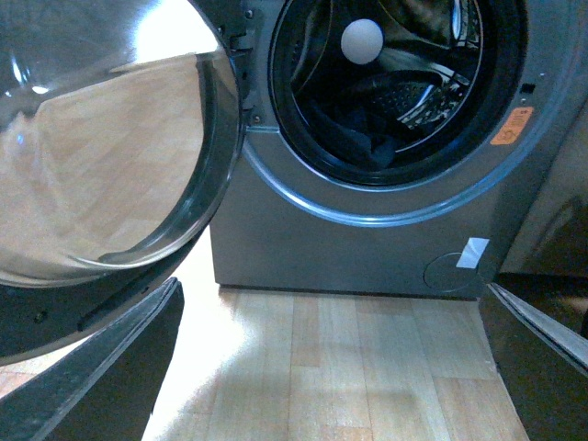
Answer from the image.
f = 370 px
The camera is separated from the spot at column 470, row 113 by 649 mm.
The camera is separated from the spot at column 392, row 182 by 690 mm.
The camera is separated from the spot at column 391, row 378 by 728 mm.
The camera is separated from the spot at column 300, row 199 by 696 mm.
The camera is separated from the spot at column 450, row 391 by 715 mm.
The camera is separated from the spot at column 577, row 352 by 72 mm.
